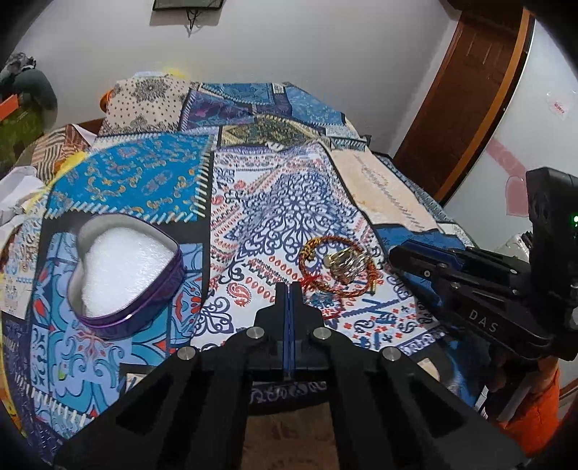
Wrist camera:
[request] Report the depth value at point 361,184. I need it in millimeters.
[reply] 296 mm
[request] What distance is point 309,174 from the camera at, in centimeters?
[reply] 24.3 cm
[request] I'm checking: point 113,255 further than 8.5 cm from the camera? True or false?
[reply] true
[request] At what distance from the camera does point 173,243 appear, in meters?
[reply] 0.152 m
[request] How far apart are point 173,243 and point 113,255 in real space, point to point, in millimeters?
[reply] 56 mm
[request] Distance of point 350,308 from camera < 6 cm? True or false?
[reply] false
